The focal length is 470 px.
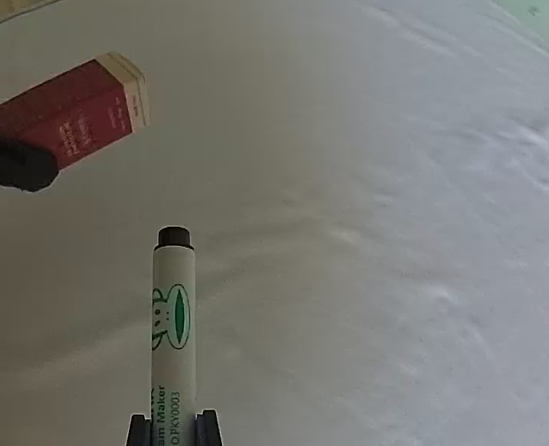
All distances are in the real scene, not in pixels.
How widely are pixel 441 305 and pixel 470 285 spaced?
23mm

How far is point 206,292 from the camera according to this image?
0.720 ft

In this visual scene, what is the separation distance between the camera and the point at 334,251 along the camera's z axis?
0.238 m

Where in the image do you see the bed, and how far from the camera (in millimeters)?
[433, 273], 234 millimeters

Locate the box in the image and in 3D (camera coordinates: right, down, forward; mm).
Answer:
[83, 118], at (-76, -45, 179)

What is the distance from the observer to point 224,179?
0.868ft

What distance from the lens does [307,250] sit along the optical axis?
0.778 feet

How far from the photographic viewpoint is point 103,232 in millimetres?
239

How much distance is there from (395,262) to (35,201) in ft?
0.673

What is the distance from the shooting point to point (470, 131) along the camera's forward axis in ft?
1.009

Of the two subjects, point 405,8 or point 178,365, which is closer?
point 178,365

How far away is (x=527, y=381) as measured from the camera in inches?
7.89

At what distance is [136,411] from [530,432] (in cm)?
18.6

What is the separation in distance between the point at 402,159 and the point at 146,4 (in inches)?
11.25

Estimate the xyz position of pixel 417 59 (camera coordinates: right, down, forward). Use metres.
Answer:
(0.121, -0.136, 0.359)

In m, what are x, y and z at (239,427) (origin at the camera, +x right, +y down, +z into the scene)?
(-0.013, 0.084, 0.181)

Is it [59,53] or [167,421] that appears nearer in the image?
[167,421]

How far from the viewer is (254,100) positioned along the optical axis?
31.0cm

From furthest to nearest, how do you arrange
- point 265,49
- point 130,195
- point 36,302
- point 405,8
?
point 405,8
point 265,49
point 130,195
point 36,302
